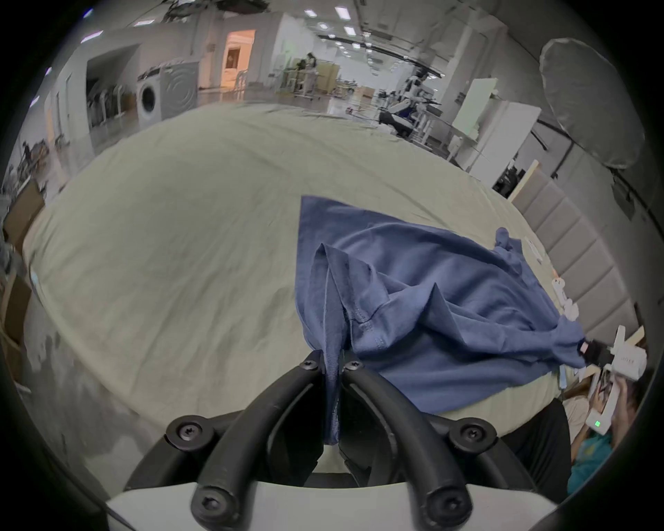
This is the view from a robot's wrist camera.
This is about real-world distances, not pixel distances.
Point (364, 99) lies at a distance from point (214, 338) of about 7274 mm.
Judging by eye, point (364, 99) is 4809 mm from the camera.
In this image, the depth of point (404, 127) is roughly 2956 mm.
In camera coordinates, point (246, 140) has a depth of 382 mm.
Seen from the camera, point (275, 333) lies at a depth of 159 mm.
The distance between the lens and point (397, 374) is 144 mm.
